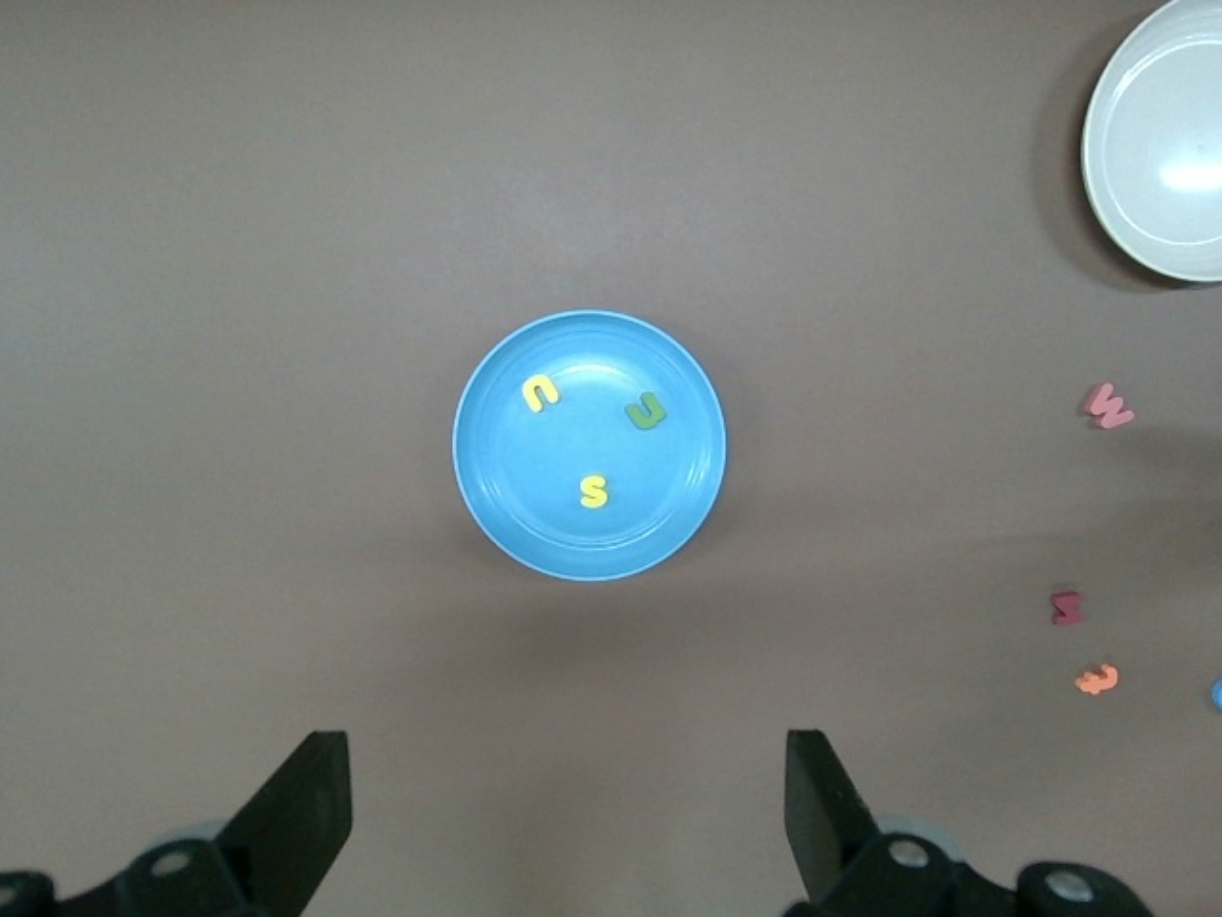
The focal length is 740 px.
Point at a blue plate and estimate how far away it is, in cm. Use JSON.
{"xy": [501, 478], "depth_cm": 55.1}
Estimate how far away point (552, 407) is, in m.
0.548
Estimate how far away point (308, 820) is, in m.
0.129
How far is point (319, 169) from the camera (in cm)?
52.4
